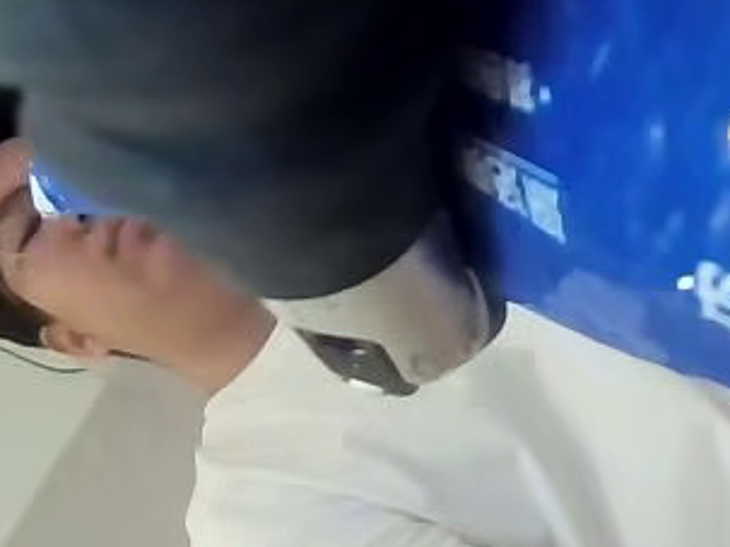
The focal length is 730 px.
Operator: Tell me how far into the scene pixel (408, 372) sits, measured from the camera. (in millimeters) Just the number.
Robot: 99
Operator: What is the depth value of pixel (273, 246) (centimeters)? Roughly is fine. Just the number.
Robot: 8
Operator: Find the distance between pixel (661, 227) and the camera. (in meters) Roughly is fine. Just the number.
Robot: 0.07
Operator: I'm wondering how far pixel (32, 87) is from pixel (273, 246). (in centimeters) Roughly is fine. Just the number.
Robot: 3
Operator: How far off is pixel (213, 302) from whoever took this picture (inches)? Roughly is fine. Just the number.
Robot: 22
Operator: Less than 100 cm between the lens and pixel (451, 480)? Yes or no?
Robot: yes
